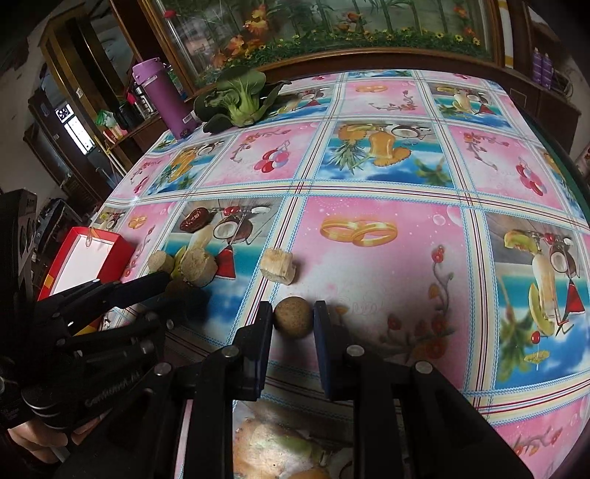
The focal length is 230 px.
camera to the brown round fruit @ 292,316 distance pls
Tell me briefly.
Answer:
In this image, the depth of the brown round fruit @ 292,316 is roughly 11.2 cm.
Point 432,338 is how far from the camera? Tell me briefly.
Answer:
The estimated depth of point 432,338 from the camera is 9.5 cm.
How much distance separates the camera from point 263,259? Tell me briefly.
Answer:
Along the camera's viewing axis, point 263,259 is 12.8 cm out.
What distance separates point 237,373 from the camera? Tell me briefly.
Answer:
From the lens, point 237,373 is about 7.2 cm away.
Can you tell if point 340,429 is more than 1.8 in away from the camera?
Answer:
yes
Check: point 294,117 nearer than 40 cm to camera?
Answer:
yes
